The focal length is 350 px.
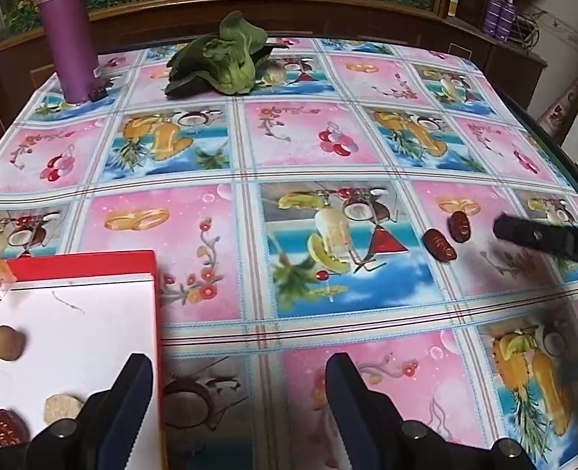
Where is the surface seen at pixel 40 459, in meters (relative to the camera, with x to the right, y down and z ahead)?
(-0.053, 0.048, 0.049)

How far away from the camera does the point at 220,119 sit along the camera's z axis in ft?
1.153

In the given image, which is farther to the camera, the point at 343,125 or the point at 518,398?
the point at 343,125

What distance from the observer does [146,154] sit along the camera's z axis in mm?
303

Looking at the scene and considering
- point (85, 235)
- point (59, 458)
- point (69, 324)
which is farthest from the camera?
point (85, 235)

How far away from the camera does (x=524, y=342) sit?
0.691 ft

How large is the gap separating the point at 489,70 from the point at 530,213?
1.240m

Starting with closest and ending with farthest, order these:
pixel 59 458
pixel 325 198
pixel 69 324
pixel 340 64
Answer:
pixel 59 458 < pixel 69 324 < pixel 325 198 < pixel 340 64

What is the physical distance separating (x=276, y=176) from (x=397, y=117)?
20.1cm

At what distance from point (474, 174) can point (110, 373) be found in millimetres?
376

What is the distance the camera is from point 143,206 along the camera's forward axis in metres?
0.258

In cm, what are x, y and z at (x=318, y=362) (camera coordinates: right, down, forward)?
(1.8, 7.2, 19.0)

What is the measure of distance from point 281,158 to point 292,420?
0.222m

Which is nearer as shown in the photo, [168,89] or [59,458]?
[59,458]

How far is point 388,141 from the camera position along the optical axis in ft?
1.151

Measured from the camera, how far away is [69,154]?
0.991 feet

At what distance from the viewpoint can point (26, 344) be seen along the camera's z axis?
16.3cm

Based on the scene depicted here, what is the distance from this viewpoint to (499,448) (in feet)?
0.214

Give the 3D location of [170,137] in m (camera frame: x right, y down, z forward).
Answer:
(-0.115, -0.100, 0.325)

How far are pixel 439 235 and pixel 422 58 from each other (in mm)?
417

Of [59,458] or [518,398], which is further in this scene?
[518,398]

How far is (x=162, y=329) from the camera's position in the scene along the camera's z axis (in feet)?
0.633

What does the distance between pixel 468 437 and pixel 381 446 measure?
14.6 centimetres
